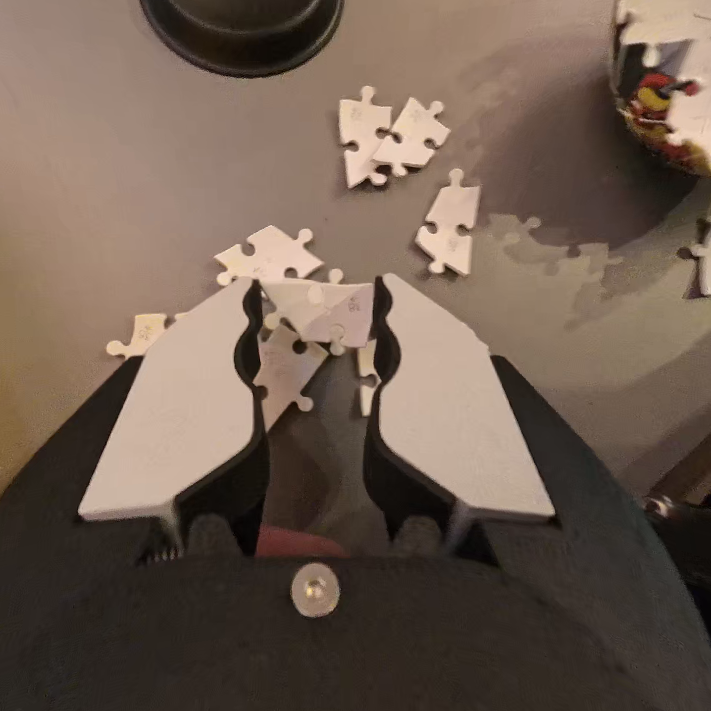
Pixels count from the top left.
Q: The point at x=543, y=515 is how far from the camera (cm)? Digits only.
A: 6.7
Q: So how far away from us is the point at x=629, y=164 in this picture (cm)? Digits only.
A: 19.1
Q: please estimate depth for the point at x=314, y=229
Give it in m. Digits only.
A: 0.161
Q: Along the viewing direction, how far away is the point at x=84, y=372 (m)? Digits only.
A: 0.141
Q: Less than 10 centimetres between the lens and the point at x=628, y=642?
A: Yes.
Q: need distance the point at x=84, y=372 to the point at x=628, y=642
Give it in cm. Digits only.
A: 16.1
